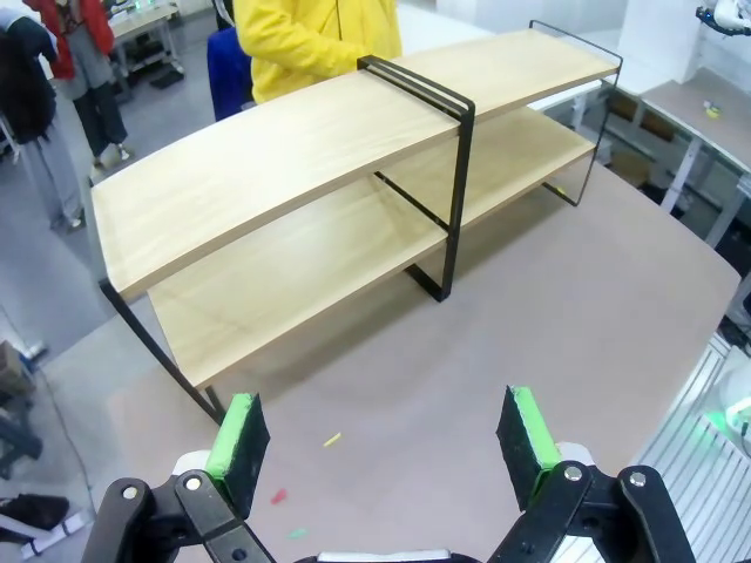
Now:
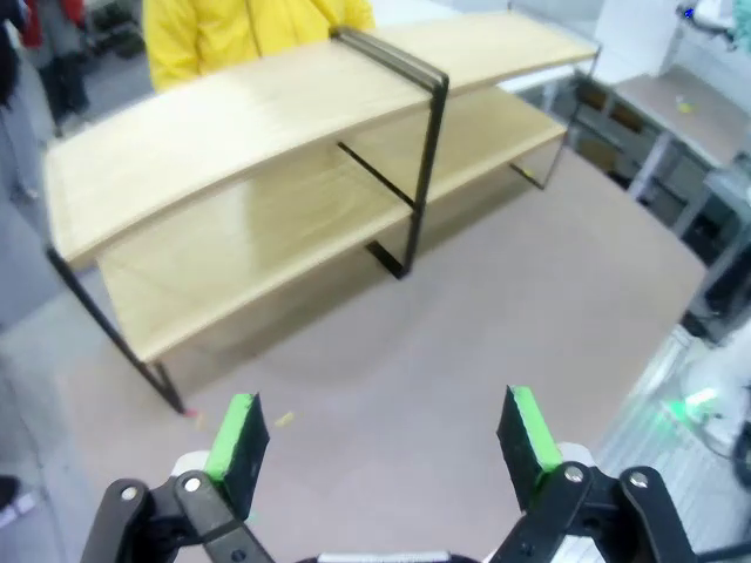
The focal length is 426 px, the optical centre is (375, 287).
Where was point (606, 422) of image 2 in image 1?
[644, 435]
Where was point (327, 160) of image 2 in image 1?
[365, 188]
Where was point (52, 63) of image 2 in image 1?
[86, 95]
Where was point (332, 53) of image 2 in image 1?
[362, 84]
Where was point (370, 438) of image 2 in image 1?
[413, 456]
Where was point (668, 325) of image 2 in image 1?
[705, 335]
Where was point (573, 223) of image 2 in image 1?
[607, 238]
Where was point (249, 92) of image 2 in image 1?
[285, 127]
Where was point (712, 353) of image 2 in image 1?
[749, 360]
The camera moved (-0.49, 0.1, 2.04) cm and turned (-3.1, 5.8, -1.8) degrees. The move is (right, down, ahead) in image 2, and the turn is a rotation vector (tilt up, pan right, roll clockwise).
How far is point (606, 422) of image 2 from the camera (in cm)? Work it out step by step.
Match in image 1: (644, 435)
Lens distortion: too large to triangulate
Depth ≈ 57.7 cm
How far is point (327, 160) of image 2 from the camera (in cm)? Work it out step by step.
Match in image 1: (365, 188)
Lens distortion: small
With the camera's turn undone = (365, 188) rotated by (3.1, -5.8, 1.8) degrees = (325, 162)
Parallax in x = 325 − 327 = -2 px, too small to triangulate
Depth ≈ 63.2 cm
